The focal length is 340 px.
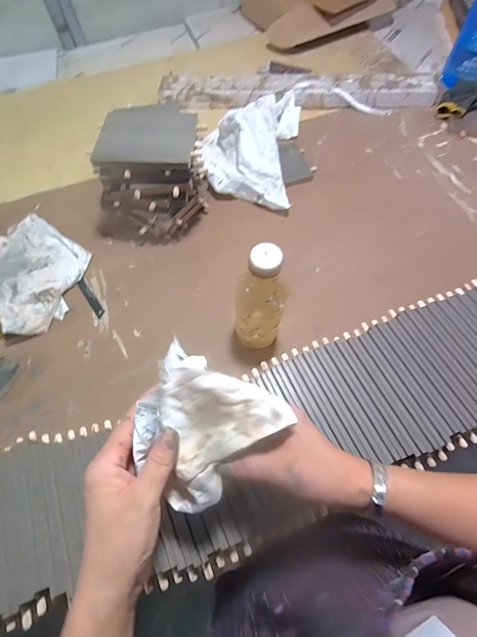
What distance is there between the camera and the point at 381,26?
106.6cm

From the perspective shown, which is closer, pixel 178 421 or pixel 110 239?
pixel 178 421

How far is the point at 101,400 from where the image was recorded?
20.89 inches

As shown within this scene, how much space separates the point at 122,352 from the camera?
0.574 m

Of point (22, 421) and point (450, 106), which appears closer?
point (22, 421)

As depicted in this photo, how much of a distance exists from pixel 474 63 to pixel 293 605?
3.843ft

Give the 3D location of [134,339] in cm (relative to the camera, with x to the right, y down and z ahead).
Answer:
(-17.7, 3.7, 58.3)

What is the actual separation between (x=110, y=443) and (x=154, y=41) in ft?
3.975

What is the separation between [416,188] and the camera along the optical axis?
0.730m

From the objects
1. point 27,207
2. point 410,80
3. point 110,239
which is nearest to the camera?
point 110,239

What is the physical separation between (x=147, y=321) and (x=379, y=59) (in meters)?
0.985

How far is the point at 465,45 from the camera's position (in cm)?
86.5

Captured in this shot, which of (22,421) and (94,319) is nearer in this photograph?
(22,421)

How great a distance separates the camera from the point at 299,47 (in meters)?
0.966

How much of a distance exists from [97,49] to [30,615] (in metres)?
1.307

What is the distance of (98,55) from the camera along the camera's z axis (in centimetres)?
101.4

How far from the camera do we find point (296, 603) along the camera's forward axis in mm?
313

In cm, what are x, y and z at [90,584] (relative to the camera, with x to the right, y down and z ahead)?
(-10.0, 17.9, 22.9)

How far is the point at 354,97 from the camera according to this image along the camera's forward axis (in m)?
0.833

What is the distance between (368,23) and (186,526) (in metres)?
1.364

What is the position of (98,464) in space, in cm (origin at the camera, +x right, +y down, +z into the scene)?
(-10.9, 11.4, 26.5)

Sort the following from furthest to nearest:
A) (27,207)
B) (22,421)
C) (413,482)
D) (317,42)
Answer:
(317,42), (27,207), (22,421), (413,482)

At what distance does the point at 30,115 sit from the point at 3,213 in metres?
0.320
